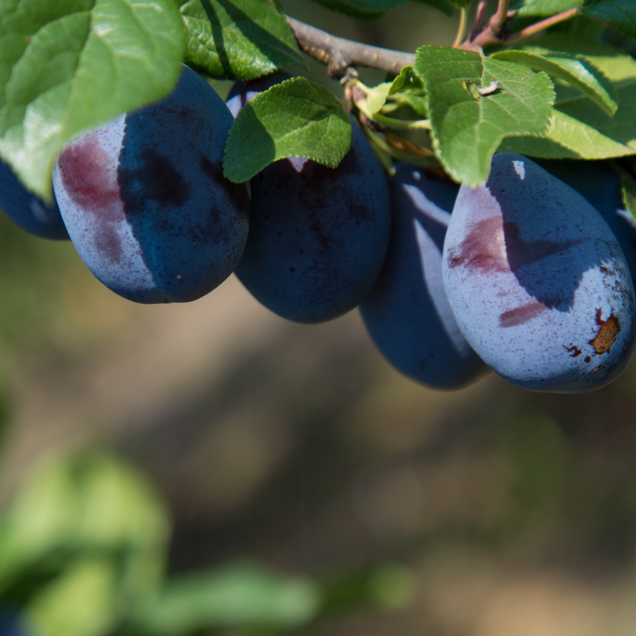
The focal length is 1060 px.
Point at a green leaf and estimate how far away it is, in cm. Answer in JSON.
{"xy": [592, 120], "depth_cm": 19.9}
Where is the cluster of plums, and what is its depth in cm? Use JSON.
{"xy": [345, 239], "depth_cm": 20.2}
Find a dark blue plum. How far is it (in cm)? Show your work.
Location: (313, 228)
Edge pixels: (284, 74), (320, 321)
Span in pixels = √((320 − 284)² + (321 − 74)²) = 250 px
Actual span ≈ 4.7 cm
Depth = focal length × actual span ÷ span in pixels = 1060 × 4.7 ÷ 250 = 19.9 cm
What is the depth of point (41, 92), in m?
0.153
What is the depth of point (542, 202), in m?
0.192
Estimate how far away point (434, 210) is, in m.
0.214
